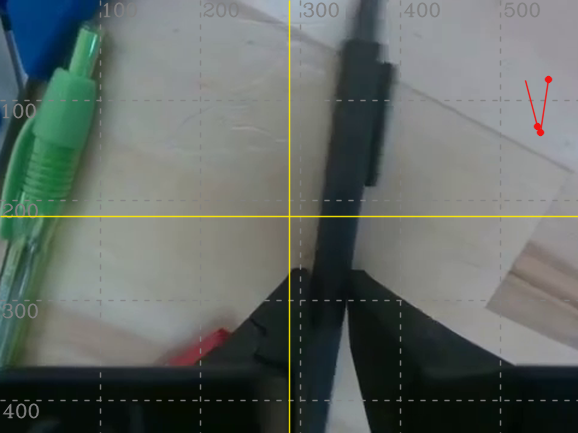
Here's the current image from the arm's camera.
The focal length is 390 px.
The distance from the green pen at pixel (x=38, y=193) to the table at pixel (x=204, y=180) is 4 centimeters.
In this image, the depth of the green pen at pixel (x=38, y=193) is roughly 9 centimeters.
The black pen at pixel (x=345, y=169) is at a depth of 8 centimeters.
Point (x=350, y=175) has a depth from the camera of 8 centimeters.
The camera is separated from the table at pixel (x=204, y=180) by 9 centimeters.
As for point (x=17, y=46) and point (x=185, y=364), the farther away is point (x=185, y=364).
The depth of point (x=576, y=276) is 10 centimeters.
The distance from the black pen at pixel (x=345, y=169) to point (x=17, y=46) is 7 centimeters.
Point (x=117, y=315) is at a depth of 10 centimeters.
